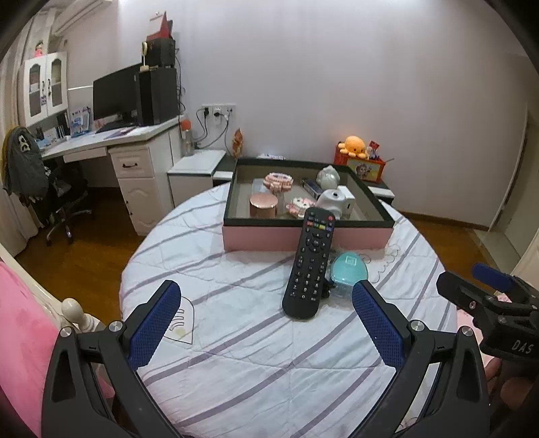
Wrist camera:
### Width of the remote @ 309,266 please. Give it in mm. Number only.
42

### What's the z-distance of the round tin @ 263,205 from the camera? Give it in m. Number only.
0.317

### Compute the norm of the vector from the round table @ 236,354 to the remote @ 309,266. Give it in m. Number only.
0.136

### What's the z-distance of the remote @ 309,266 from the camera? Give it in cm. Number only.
24.9

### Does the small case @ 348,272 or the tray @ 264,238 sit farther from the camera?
tray

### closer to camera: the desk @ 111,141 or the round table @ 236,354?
round table

